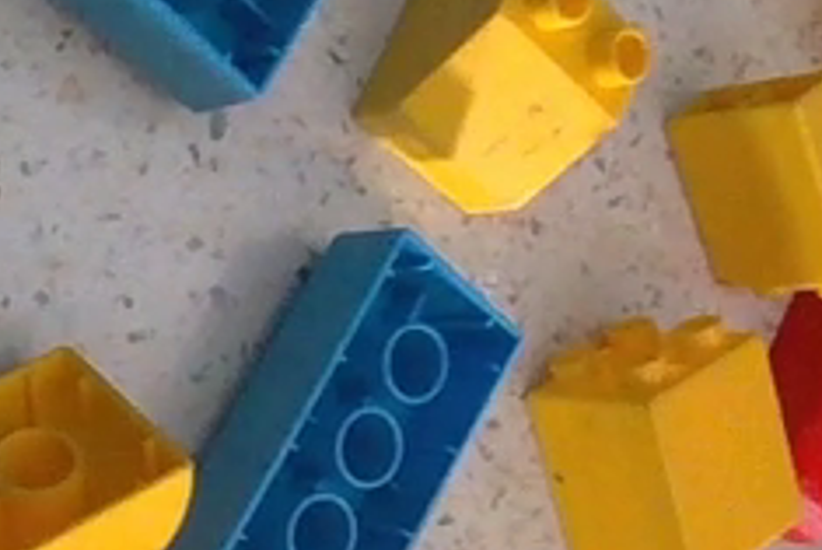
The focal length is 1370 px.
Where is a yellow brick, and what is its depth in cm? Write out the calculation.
Location: (666, 450)
Edge pixels: (554, 482), (782, 425)
Size in pixels = √((782 − 554)² + (482 − 425)²) = 235 px
True size ≈ 4.2 cm
Depth = focal length × true size ÷ size in pixels = 1370 × 4.2 ÷ 235 = 24.5 cm
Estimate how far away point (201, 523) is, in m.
0.209
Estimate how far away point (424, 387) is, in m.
0.221
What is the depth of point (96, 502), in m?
0.186
